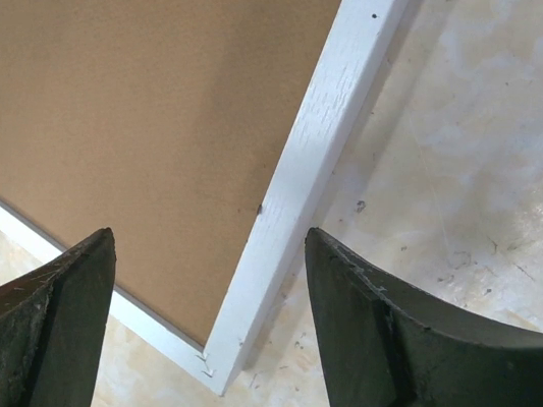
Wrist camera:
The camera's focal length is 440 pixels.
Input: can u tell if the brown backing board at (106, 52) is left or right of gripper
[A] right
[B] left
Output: [B] left
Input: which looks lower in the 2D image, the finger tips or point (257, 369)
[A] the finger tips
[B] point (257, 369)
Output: [B] point (257, 369)
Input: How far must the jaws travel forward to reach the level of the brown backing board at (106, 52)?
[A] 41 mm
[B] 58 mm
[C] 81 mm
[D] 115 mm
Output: [D] 115 mm
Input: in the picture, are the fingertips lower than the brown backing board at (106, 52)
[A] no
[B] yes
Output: [B] yes
